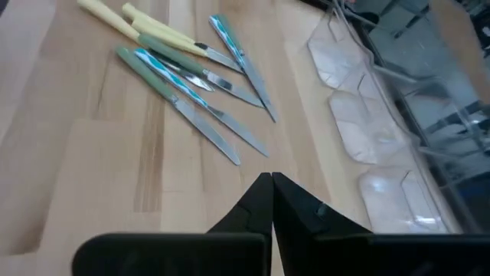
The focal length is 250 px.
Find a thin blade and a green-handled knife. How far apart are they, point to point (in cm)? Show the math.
Thin blade: pixel (186, 110), depth: about 32.2 cm
Green-handled knife: pixel (136, 64), depth: about 31.6 cm
Gap across the image: about 8.5 cm
Depth gap = 32.2 - 31.6 = 0.6 cm
Straight-line distance = sqrt(gap across the image^2 + depth gap^2) = sqrt(8.5^2 + 0.6^2) = 8.5 cm
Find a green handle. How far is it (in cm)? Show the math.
Location: (147, 39)
Edge pixels: (139, 35), (203, 72)
Size in pixels = sqrt((203 - 139)^2 + (72 - 35)^2) = 74 px
Physical size: about 9.8 cm
Depth = focal length * physical size / size in pixels = 250 * 9.8 / 74 = 33.1 cm
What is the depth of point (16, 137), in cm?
22.7
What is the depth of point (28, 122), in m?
0.237
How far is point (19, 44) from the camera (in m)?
0.272
